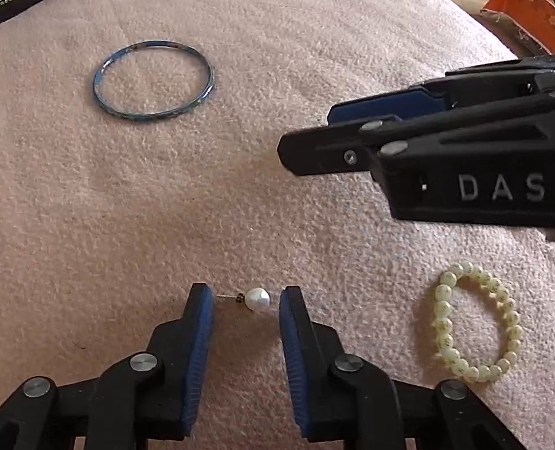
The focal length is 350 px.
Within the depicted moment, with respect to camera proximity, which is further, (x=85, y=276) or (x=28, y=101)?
(x=28, y=101)

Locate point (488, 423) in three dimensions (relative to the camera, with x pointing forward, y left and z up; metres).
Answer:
(0.057, -0.046, -0.043)

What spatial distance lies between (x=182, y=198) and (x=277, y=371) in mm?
79

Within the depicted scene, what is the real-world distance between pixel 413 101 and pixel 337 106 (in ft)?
0.13

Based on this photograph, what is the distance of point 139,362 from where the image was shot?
7.6 cm

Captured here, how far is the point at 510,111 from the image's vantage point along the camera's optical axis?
77 millimetres

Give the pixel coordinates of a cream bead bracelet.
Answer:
[475, 321]

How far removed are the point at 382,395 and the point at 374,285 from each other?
3.03 inches

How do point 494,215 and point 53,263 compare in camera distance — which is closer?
point 494,215

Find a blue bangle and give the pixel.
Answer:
(152, 82)

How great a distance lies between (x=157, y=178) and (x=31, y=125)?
81 millimetres

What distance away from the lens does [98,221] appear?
0.432ft

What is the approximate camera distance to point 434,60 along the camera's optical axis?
0.25 m

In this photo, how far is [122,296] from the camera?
0.395 ft

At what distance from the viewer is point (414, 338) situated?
13.6 centimetres

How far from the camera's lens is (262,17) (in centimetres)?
22.9

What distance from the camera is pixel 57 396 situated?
6.2 centimetres

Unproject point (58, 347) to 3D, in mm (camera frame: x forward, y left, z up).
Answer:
(105, 78, -46)

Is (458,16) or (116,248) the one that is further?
(458,16)
